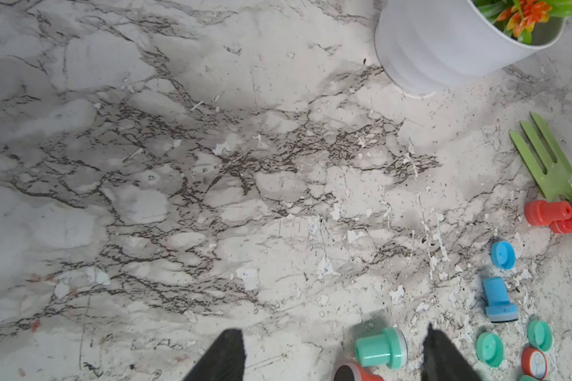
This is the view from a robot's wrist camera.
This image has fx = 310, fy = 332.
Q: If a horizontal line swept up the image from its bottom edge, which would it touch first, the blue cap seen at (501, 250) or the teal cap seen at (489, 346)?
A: the teal cap
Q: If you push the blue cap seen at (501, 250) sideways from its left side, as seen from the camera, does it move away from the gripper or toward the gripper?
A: away from the gripper
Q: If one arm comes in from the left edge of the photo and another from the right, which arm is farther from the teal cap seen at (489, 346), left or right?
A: left
